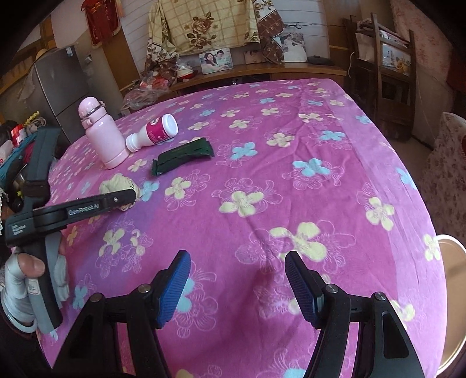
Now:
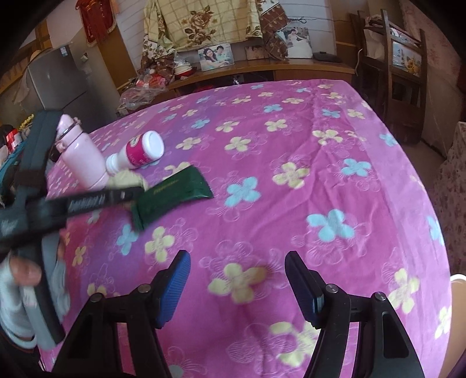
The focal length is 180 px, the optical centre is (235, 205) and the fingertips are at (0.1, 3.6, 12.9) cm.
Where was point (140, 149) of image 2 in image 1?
[160, 126]
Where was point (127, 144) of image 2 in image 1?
[147, 123]
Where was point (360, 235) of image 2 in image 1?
[335, 173]
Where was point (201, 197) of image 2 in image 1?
[212, 154]
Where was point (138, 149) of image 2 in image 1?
[158, 126]
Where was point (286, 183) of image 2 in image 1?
[276, 144]
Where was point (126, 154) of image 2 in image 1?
[146, 131]
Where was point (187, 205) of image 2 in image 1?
[201, 162]
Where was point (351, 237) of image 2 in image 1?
[327, 174]
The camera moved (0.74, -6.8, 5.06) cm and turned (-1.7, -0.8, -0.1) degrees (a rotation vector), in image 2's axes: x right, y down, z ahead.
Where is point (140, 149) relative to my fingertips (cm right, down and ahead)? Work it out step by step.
Same point in image 1: (160, 126)
Lens distortion: too large to triangulate
Estimated depth ≈ 23.0 cm
Right of the camera ≈ -14.2 cm
Down from the camera ≈ -8.3 cm
From the fingertips = (right, down, depth) - fingertips = (-14.2, -8.3, 23.0) - (0.1, 3.6, 12.9) = (-14.3, -11.9, 10.1) cm
Between the fingers? no
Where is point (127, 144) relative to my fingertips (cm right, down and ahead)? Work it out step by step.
Same point in image 1: (147, 123)
Lens distortion: too large to triangulate
Estimated depth ≈ 23.9 cm
Right of the camera ≈ -17.5 cm
Down from the camera ≈ -9.9 cm
From the fingertips = (right, down, depth) - fingertips = (-17.5, -9.9, 23.9) - (0.1, 3.6, 12.9) = (-17.6, -13.5, 11.0) cm
Between the fingers? no
